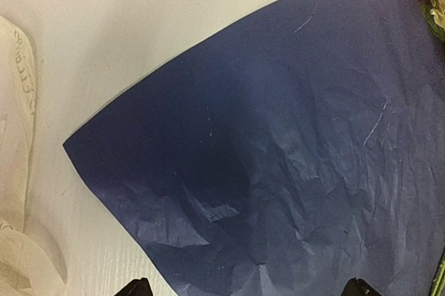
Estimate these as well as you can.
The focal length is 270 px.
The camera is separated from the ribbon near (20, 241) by 14.1 centimeters.
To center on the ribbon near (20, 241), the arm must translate left.
